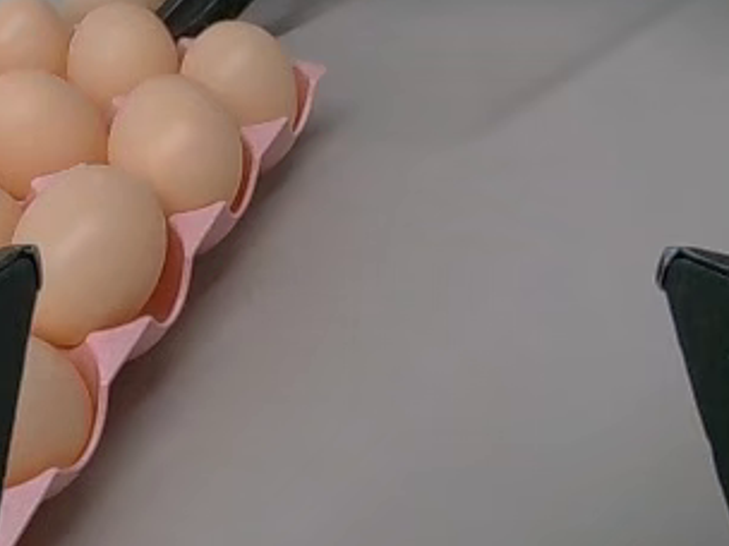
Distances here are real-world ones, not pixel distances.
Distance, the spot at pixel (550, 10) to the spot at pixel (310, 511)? 0.234 m
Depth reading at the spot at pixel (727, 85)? 0.333 m
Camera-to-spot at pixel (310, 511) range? 0.224 m
